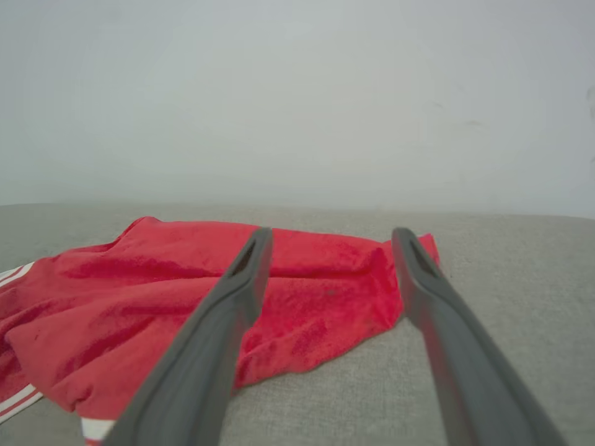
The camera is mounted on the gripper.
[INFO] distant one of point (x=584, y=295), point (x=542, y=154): Point (x=542, y=154).
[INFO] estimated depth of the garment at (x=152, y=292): 24.6 centimetres.
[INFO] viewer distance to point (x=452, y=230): 34.0 centimetres.
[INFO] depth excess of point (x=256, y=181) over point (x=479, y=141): 13.3 centimetres.
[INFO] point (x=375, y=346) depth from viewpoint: 22.2 centimetres.
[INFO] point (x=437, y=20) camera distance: 38.3 centimetres.
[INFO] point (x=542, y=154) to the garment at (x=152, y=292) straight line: 55.8 centimetres.
